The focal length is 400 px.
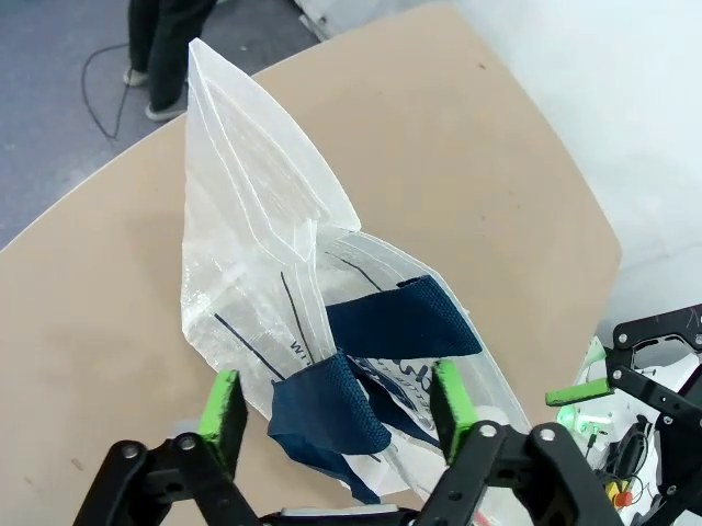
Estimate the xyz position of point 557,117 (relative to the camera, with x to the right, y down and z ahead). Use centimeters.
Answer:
(67.8, -49.5, 111.6)

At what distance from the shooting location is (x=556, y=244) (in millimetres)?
570

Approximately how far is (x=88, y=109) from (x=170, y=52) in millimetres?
465

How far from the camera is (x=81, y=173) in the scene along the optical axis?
1074 mm

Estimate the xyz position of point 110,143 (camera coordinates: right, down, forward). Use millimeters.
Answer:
(-818, -428, 1133)

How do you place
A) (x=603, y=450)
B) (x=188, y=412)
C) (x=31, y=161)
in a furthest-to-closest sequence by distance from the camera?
(x=31, y=161), (x=603, y=450), (x=188, y=412)

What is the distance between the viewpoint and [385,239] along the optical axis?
0.434 meters

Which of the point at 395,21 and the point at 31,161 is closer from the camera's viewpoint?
the point at 395,21

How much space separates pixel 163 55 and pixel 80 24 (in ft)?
2.428

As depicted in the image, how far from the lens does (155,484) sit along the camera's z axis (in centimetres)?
8.7

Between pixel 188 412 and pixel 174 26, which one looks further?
pixel 174 26

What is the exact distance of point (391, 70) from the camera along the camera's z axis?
49.5 centimetres

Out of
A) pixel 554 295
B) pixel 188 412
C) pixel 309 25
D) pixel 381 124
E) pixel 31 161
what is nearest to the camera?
pixel 188 412

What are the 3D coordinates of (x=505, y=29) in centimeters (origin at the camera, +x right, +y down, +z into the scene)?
(49.5, -77.0, 104.6)

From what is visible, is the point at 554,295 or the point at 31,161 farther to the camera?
the point at 31,161

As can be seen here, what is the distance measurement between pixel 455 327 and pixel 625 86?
1.187 metres

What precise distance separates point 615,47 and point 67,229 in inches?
50.35

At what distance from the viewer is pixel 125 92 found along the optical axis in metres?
1.186

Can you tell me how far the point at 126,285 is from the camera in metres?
0.312

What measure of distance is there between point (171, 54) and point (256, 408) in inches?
40.61

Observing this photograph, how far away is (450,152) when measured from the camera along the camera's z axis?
1.660 ft

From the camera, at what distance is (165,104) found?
1.140 metres
